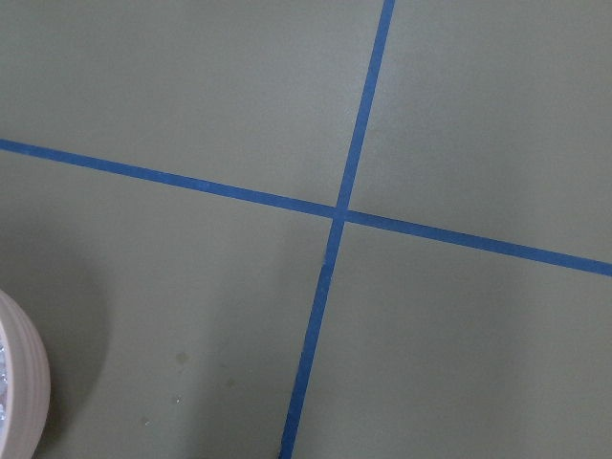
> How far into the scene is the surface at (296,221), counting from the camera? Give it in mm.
369 mm
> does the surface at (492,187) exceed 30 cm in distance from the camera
yes
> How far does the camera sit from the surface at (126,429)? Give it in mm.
335 mm
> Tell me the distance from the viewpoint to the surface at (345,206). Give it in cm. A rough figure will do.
37 cm
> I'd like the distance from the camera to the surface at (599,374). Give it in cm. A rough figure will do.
33 cm
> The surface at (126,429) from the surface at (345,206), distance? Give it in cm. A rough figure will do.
24 cm
